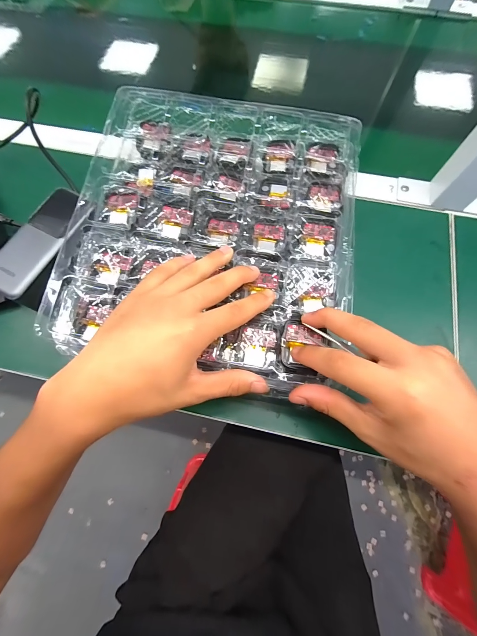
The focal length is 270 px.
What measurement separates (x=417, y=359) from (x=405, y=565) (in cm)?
106.7

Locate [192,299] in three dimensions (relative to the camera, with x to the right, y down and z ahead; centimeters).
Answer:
(-3.5, -1.4, 20.4)

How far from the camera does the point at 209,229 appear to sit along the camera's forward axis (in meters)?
0.272

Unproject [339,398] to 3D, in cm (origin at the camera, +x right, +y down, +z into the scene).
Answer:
(7.4, 5.9, 19.4)

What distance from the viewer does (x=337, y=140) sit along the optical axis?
284 mm

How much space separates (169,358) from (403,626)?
116.9 cm

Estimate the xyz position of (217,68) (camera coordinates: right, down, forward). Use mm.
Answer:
(-69, -819, 879)

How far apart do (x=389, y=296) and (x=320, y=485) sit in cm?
26.8

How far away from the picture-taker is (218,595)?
1.042ft

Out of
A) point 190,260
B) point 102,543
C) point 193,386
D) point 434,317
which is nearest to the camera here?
point 193,386

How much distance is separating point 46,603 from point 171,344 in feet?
3.476

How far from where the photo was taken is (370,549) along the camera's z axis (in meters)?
0.823

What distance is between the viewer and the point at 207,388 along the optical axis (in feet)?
0.654

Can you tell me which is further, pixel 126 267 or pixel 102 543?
pixel 102 543

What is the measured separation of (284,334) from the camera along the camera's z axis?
227 millimetres

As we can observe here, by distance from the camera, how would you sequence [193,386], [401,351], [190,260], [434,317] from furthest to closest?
[434,317] > [190,260] > [193,386] > [401,351]

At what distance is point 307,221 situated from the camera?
0.864 feet

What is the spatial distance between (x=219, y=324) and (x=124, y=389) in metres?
0.076

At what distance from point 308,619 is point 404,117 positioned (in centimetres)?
96.0

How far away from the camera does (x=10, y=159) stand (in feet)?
1.194

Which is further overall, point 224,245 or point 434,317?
point 434,317

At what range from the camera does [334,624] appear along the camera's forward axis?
29.4 centimetres

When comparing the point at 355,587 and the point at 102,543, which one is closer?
the point at 355,587
